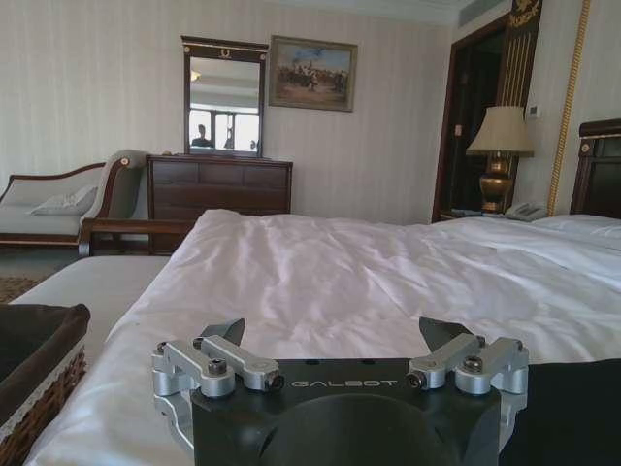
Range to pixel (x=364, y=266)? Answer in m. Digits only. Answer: 0.96
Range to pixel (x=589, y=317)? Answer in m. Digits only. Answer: 0.73
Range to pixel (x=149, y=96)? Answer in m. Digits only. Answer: 3.33
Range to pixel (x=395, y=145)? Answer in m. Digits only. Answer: 3.82
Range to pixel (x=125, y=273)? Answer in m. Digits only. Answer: 1.38
